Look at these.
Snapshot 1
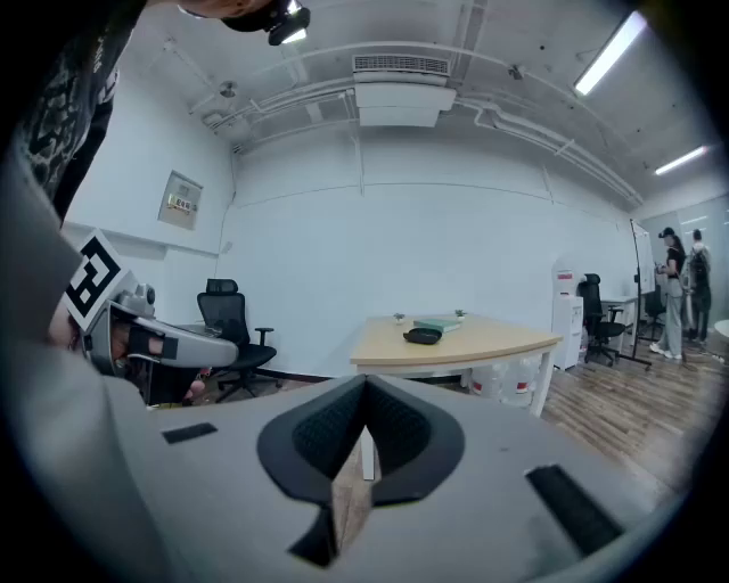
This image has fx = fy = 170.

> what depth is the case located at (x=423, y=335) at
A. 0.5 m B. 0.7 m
B. 0.7 m
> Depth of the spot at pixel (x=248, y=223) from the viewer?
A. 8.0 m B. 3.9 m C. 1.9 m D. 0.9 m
C. 1.9 m
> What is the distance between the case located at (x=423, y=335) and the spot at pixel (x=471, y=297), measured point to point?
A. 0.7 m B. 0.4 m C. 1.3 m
C. 1.3 m
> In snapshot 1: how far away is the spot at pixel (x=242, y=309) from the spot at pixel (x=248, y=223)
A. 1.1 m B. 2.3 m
A. 1.1 m
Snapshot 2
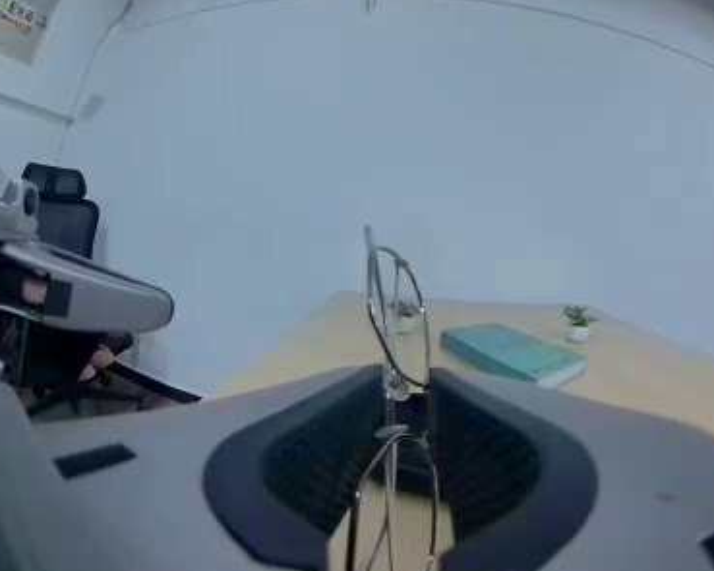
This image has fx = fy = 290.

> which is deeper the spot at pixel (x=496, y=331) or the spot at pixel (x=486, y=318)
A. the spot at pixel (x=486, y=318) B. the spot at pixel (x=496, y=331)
A. the spot at pixel (x=486, y=318)
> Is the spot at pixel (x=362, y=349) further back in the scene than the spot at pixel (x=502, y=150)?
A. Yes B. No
B. No
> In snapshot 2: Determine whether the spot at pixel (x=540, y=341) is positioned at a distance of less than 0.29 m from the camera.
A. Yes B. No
B. No
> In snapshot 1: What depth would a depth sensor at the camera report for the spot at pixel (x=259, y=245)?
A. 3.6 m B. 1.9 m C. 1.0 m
B. 1.9 m
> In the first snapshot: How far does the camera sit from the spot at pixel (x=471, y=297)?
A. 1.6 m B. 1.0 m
A. 1.6 m
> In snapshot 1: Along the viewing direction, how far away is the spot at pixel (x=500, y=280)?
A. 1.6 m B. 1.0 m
A. 1.6 m
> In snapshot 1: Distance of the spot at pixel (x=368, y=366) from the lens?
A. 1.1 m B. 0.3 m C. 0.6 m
C. 0.6 m
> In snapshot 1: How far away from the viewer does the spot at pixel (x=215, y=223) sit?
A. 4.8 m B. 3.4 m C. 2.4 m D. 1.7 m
D. 1.7 m
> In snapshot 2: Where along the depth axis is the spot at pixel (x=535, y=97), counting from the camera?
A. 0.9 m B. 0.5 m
A. 0.9 m
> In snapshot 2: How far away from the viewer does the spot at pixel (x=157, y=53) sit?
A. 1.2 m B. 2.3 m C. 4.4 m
A. 1.2 m
